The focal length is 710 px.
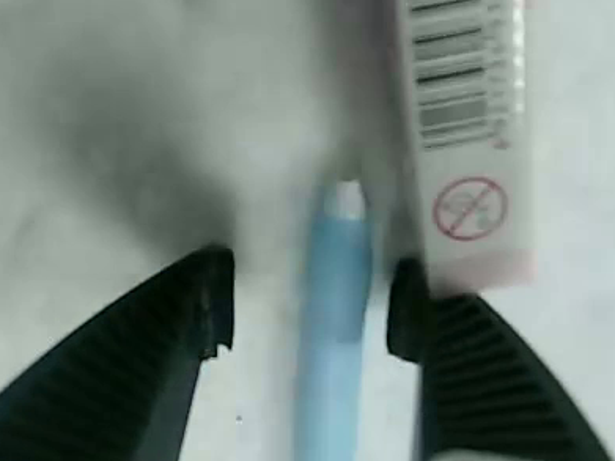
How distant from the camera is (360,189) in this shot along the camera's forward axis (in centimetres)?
14.2

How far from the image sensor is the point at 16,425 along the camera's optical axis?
89mm

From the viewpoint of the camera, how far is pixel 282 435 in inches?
6.93

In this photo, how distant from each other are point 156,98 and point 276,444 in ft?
0.302

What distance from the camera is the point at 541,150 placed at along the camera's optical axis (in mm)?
139

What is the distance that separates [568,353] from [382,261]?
1.94 inches

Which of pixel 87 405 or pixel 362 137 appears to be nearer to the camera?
pixel 87 405

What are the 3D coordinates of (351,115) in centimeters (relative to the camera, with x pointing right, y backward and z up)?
(0.8, -13.4, 2.2)

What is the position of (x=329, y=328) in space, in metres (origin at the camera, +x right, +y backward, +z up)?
(0.005, -0.154, -0.021)

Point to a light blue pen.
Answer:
(332, 332)

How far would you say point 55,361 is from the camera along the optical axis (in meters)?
0.101

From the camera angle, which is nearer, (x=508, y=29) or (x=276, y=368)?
(x=508, y=29)

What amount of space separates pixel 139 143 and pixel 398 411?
3.65 inches

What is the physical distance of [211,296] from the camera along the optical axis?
5.10 inches

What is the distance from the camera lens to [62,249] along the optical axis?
0.145m

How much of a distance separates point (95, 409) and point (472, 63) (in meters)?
0.077

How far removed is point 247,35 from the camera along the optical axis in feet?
0.411
